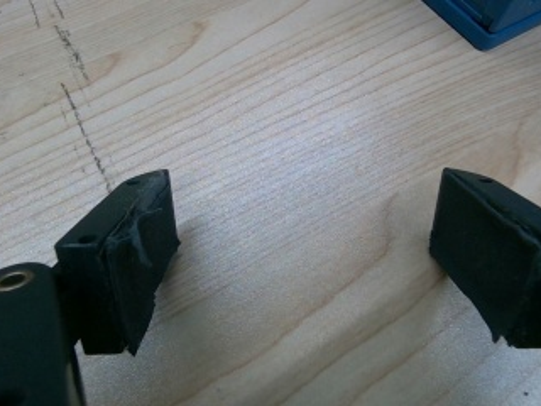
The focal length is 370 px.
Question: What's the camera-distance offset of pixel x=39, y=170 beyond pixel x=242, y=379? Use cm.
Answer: 2.6

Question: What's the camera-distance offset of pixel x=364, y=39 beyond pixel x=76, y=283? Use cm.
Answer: 7.0

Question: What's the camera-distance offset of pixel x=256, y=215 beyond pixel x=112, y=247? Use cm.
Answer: 4.1

